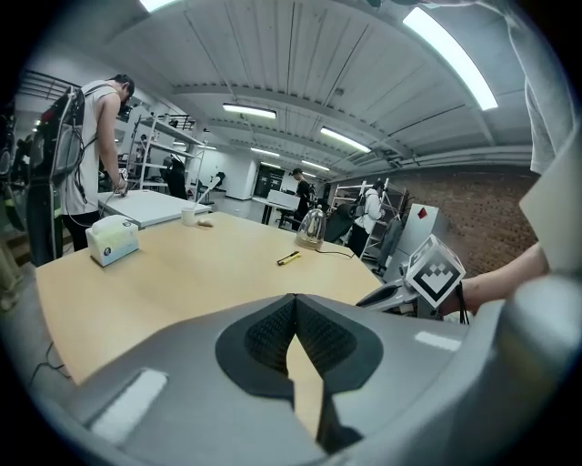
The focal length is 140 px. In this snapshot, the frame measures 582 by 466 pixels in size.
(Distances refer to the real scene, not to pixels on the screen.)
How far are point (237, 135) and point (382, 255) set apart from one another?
559.9 centimetres

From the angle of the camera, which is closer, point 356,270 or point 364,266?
point 356,270

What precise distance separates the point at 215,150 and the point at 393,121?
5537 millimetres

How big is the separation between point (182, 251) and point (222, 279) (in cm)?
18.4

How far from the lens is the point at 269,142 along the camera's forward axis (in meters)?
4.235

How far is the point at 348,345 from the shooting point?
2.01 inches

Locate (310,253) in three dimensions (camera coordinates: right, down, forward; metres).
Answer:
(0.090, 0.131, 0.670)

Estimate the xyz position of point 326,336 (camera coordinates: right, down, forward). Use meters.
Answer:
(0.019, 0.063, 0.066)

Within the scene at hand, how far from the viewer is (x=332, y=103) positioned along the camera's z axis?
1.941 metres

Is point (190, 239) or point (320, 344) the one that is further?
point (190, 239)

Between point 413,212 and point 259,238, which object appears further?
point 413,212

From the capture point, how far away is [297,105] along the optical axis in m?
2.039

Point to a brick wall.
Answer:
(474, 205)

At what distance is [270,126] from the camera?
135.38 inches

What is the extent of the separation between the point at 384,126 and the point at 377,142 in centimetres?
64.7

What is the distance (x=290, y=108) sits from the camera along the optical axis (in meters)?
2.401

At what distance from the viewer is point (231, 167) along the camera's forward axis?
461.3cm

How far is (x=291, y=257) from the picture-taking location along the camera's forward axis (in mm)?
538
